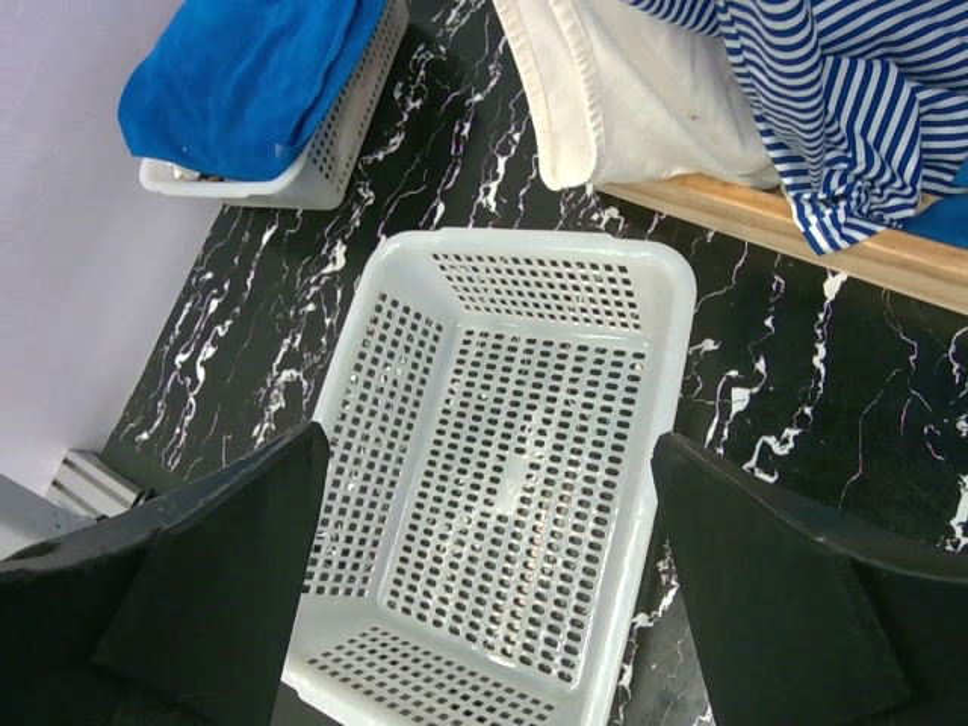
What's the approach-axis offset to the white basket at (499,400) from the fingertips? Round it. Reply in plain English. Around 23 centimeters forward.
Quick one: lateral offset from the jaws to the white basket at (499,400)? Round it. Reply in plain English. Roughly 1 centimeter right for the white basket at (499,400).
